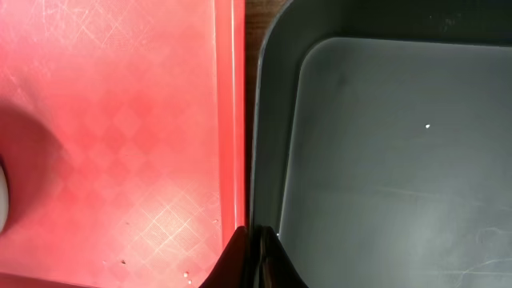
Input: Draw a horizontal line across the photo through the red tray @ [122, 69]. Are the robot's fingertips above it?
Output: No.
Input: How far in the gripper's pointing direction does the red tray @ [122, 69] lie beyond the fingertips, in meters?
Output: 0.055m in the pointing direction.
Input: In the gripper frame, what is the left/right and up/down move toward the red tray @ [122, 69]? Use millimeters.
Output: The gripper should go 63mm left and 52mm up.
